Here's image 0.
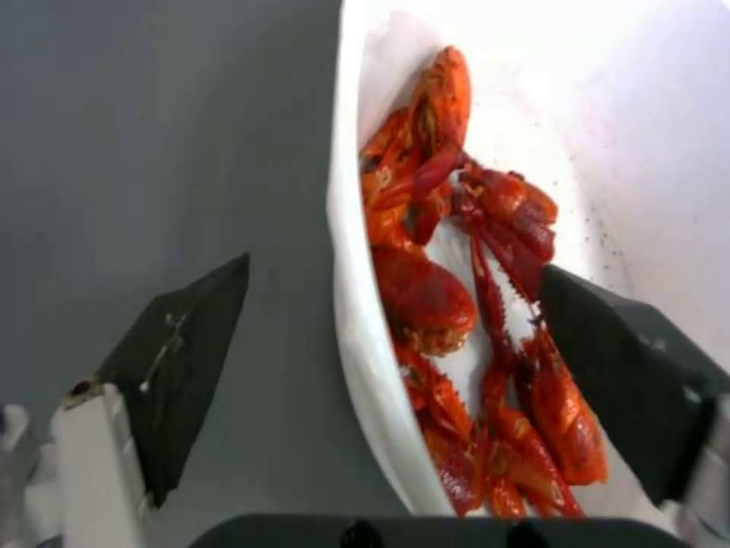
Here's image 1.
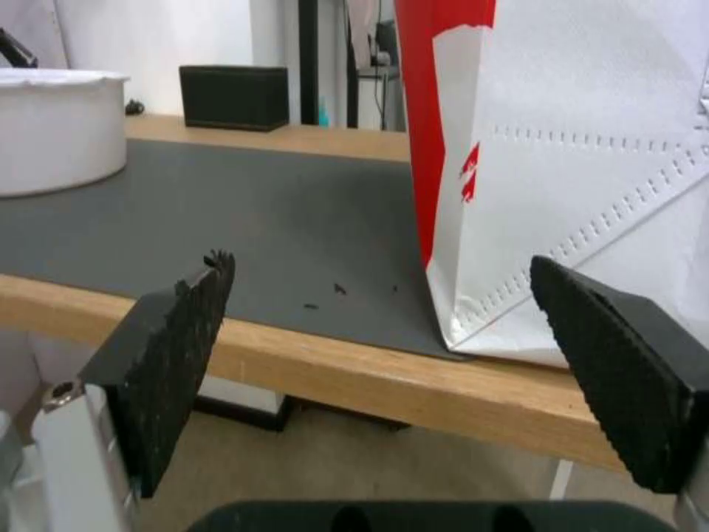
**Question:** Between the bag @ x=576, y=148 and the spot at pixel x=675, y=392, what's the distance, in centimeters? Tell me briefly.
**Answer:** Approximately 13.1 centimeters.

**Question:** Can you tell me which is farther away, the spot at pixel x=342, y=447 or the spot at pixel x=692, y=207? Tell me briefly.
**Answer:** The spot at pixel x=342, y=447 is deeper.

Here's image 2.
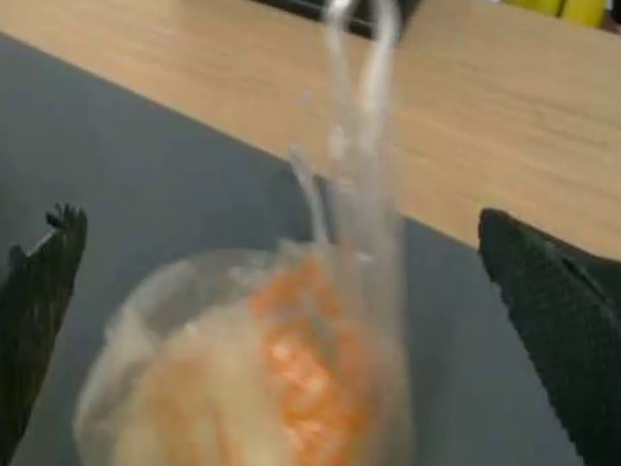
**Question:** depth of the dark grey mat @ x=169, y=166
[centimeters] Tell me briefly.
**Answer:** I'd estimate 23.5 centimeters.

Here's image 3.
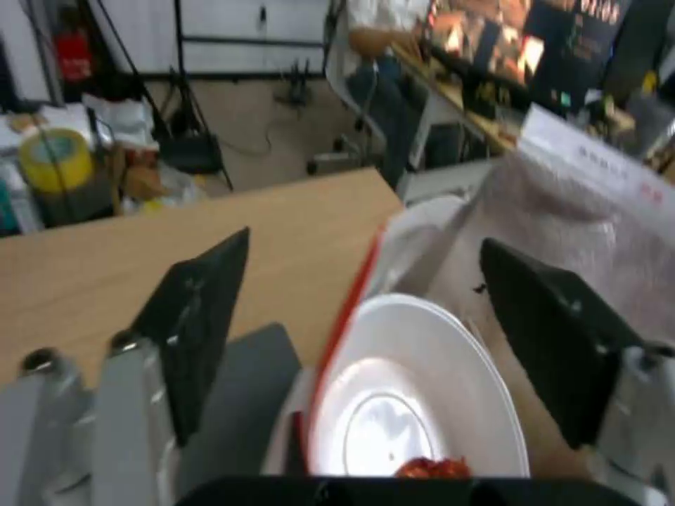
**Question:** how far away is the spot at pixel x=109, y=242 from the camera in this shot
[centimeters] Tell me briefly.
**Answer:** The spot at pixel x=109, y=242 sits about 54.7 centimeters away.

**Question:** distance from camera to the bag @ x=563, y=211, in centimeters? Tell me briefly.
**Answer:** Its depth is about 33.6 centimeters.

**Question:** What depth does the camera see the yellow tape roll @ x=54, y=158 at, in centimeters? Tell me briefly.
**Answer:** I'd say 74.5 centimeters.

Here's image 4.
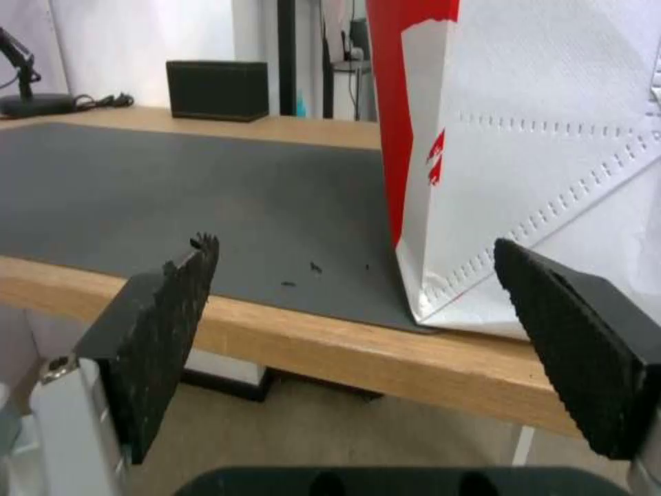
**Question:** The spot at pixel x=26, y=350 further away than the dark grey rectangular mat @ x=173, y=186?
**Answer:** yes

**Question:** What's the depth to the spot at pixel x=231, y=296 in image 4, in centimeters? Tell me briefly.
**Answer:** 25.0 centimeters from the camera.

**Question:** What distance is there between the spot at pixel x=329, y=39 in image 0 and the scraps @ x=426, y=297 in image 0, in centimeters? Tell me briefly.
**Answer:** That's roughly 14.2 centimeters.

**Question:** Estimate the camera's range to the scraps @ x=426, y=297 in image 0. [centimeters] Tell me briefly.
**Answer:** Somewhere near 15.1 centimeters.

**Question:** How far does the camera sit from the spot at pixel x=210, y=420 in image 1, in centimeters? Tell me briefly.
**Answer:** Approximately 122.8 centimeters.

